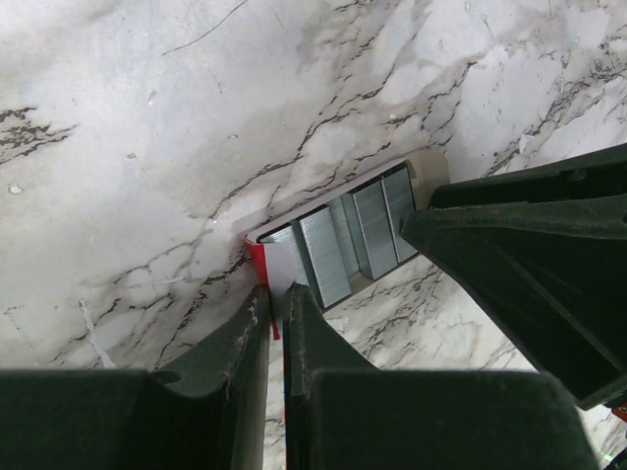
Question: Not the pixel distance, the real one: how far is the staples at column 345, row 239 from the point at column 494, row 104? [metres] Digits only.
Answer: 0.094

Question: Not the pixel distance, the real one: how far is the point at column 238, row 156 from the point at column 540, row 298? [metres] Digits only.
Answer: 0.104

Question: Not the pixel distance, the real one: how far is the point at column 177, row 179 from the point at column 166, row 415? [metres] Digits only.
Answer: 0.105

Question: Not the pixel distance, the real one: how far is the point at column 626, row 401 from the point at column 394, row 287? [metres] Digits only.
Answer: 0.087

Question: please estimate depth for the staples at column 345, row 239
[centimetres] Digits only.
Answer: 15.7

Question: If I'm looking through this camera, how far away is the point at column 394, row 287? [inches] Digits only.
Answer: 7.4

